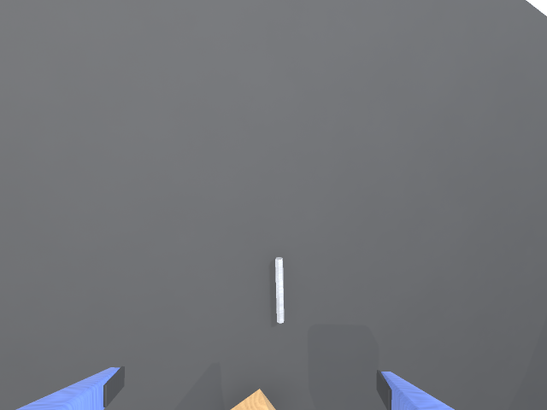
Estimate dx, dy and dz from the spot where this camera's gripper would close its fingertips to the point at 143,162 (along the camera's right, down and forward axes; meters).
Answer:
(-0.086, -0.097, 0.129)

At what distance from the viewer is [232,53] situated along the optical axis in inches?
10.65

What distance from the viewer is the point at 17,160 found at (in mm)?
244

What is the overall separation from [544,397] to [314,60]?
59.5 centimetres

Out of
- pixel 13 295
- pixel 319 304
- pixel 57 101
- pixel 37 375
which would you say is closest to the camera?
pixel 57 101

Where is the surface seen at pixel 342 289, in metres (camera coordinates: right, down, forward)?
(0.068, 0.084, 0.364)

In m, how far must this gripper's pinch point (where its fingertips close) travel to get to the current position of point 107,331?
0.201

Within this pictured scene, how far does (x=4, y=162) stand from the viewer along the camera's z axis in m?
0.242

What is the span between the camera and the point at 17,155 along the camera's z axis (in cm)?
24.3

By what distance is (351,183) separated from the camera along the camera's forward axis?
0.334 metres

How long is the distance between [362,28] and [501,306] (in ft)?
1.218

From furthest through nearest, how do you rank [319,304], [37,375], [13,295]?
[319,304] → [37,375] → [13,295]

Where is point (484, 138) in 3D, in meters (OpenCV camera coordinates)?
(0.212, -0.067, 0.372)

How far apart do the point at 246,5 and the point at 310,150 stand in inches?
4.70

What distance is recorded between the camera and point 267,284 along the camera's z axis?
0.333 m

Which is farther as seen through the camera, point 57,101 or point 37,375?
point 37,375

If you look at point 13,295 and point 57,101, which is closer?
point 57,101

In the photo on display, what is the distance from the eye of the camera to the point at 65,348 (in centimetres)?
28.8

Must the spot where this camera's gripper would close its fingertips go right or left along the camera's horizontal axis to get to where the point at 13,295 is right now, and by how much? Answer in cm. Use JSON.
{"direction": "left", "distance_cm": 17.8}

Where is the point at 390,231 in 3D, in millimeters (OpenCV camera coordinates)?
(115, 26, 364)

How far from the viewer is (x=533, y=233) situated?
43.7 centimetres

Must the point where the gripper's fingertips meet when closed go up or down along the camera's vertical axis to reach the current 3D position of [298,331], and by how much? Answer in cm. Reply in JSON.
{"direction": "down", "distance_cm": 5.7}

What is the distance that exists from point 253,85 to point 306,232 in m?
0.134

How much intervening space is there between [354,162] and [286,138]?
0.226 ft

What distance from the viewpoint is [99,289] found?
0.284m

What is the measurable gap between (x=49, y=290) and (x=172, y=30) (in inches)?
8.17
